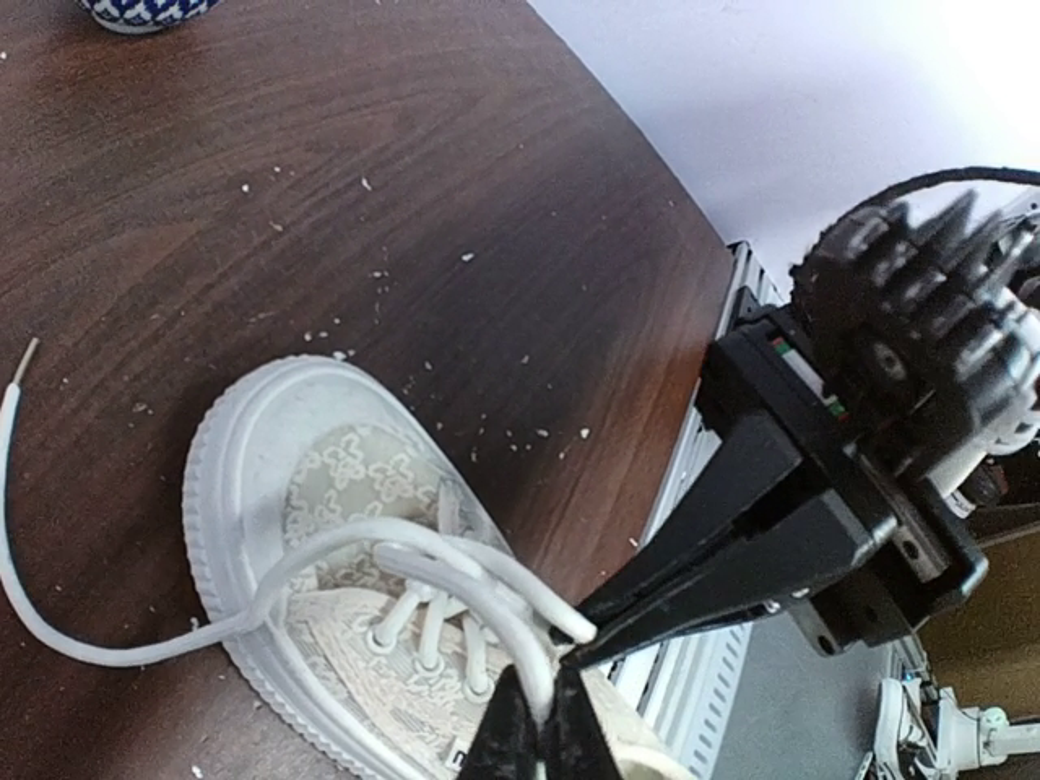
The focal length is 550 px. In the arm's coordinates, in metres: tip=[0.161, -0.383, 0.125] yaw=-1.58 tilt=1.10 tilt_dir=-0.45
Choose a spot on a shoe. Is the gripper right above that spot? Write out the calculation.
Shoe: at (366, 593)
Going straight down, the gripper lands at: (388, 681)
Error right in the image ≈ -0.009 m
Error up in the image ≈ 0.024 m
Image right, in the arm's axes = (cos(yaw), sin(yaw)) = (cos(-1.58), sin(-1.58)) = (-0.009, -1.000)
Image up, in the arm's axes = (-sin(yaw), cos(yaw)) = (1.000, -0.009)
Move = error right × image right + error up × image up = -0.009 × (-0.009, -1.000) + 0.024 × (1.000, -0.009) = (0.024, 0.009) m
New position = tip + move = (0.161, -0.383) + (0.024, 0.009) = (0.185, -0.374) m
Distance to move = √(0.024² + 0.009²) = 0.026 m
Lined up (within 0.02 m)? 0.026 ≥ 0.02, so no
